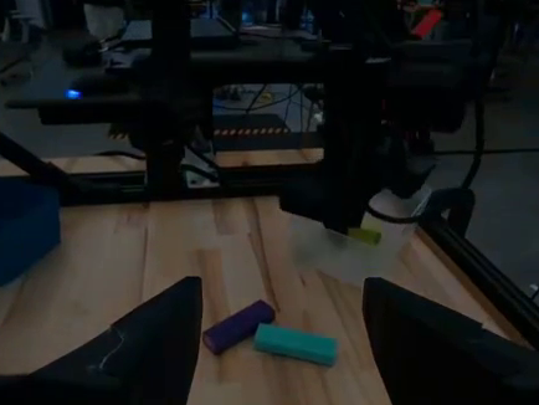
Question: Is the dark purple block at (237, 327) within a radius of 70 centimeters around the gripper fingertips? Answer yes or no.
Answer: yes

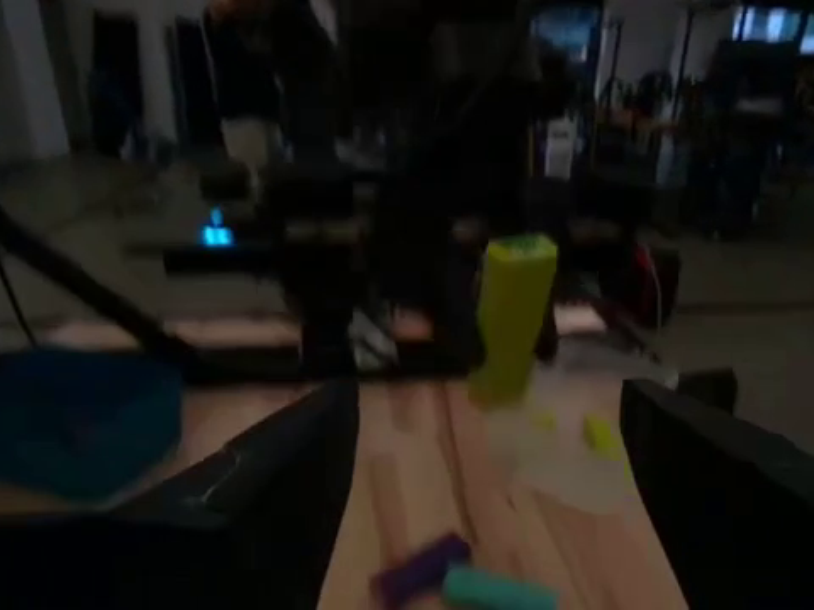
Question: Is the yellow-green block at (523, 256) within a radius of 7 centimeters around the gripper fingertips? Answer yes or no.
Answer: no

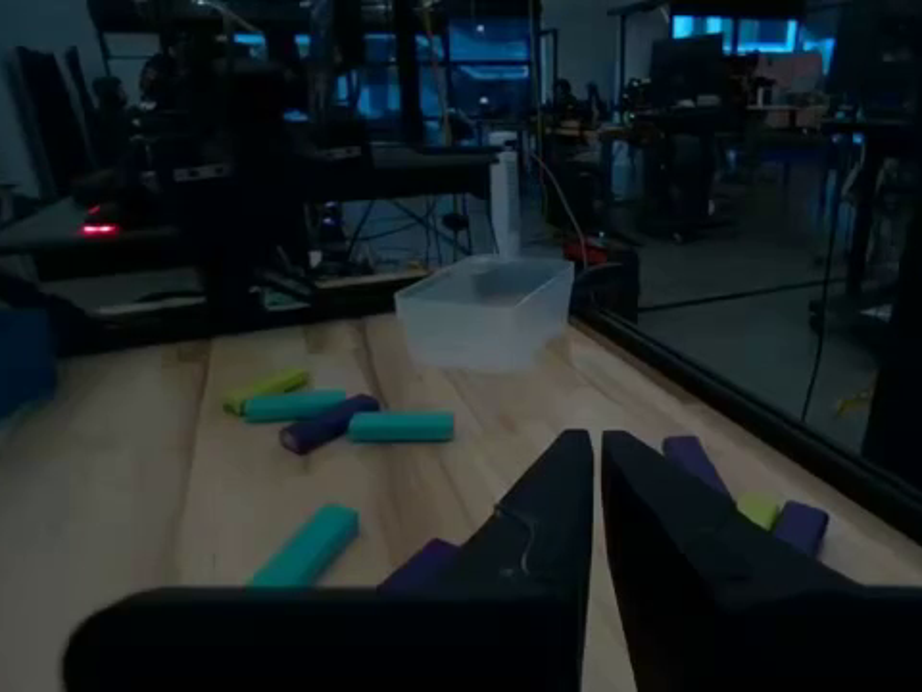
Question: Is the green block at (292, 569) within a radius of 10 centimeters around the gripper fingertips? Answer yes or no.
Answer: no

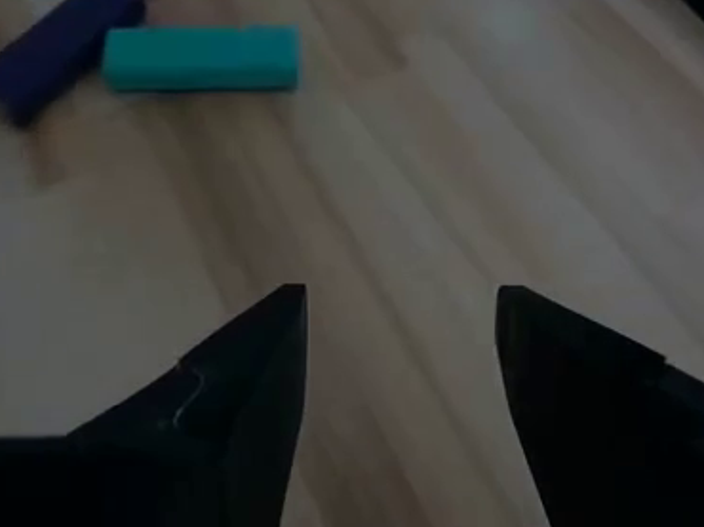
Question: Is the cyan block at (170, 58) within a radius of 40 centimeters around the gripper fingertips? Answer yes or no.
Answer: yes

